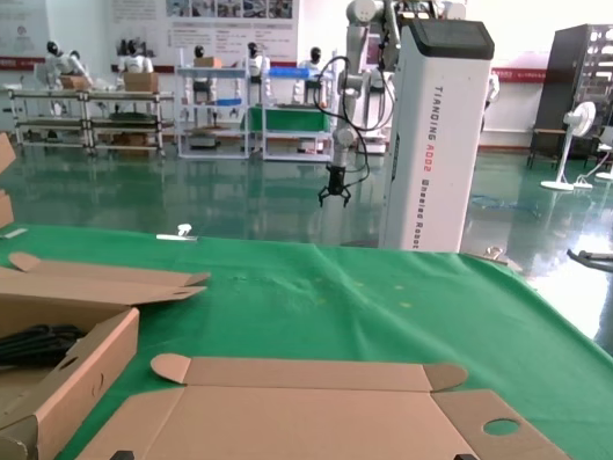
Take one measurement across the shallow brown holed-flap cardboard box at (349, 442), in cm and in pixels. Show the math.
True span ≈ 33.6 cm
Edges: (98, 434), (560, 450)
Span in the image = √((560 - 98)² + (450 - 434)²) = 462 px
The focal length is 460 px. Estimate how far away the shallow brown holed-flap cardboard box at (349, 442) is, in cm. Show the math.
Depth = focal length · true span / span in the image = 460 · 33.6 / 462 = 33.5 cm
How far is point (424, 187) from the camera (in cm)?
148.8
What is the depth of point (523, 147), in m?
4.934
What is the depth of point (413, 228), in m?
1.538
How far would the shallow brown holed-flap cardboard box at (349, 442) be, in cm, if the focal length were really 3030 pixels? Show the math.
Depth = focal length · true span / span in the image = 3030 · 33.6 / 462 = 220.4 cm
